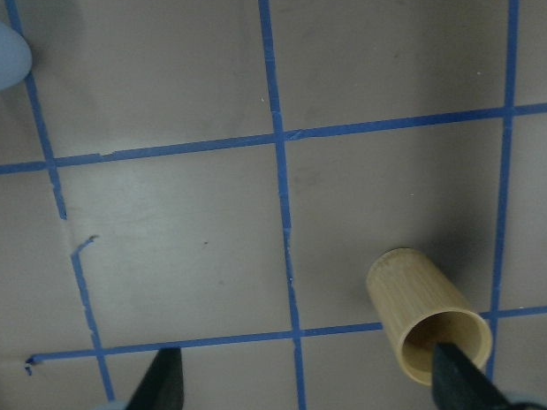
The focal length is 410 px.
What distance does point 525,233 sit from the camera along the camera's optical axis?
46.1cm

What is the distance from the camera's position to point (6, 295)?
19.09 inches

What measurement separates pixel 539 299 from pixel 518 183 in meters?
0.15

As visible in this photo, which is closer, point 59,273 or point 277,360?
point 59,273

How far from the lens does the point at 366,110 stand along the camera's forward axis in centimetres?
42.1

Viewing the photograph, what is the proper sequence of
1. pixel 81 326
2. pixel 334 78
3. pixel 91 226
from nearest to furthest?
pixel 334 78 → pixel 91 226 → pixel 81 326

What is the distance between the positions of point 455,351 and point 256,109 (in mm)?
330

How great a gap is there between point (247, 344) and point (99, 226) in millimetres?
224

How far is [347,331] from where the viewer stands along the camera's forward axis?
49.8 centimetres

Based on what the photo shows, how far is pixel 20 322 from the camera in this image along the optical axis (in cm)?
49.6

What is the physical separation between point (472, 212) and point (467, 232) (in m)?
0.02

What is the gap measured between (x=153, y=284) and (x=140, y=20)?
0.28 m

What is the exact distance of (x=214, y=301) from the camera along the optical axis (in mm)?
487

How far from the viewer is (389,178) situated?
0.44 metres

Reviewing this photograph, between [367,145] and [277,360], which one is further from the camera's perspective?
[277,360]

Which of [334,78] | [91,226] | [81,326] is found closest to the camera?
[334,78]

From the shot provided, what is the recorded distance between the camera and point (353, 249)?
1.532 ft

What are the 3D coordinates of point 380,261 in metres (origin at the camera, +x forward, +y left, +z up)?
(0.470, -0.122, -0.065)

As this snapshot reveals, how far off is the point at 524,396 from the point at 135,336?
19.72 inches

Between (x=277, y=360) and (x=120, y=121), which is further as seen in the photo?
(x=277, y=360)

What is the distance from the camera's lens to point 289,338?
502 mm

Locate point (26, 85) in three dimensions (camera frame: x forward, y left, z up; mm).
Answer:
(416, 250, 122)

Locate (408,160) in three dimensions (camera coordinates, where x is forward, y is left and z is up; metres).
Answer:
(0.436, -0.143, 0.047)
